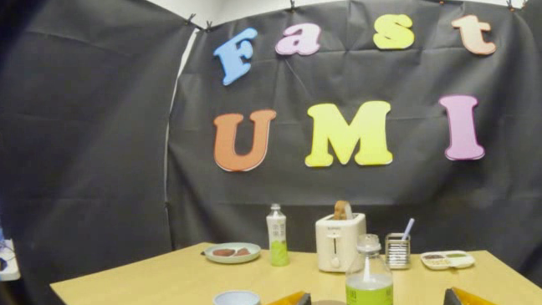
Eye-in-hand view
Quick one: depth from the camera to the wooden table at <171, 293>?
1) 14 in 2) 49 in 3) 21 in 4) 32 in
3)
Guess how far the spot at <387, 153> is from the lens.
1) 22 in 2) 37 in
2)
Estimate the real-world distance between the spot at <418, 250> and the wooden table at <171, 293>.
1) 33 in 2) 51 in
1)
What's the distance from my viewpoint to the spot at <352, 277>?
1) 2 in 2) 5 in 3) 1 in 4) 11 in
4)
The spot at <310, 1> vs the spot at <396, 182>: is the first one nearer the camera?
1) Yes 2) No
2)
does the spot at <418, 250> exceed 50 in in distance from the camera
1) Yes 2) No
2)
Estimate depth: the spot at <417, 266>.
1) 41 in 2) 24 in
2)
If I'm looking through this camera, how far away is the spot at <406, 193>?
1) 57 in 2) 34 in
2)
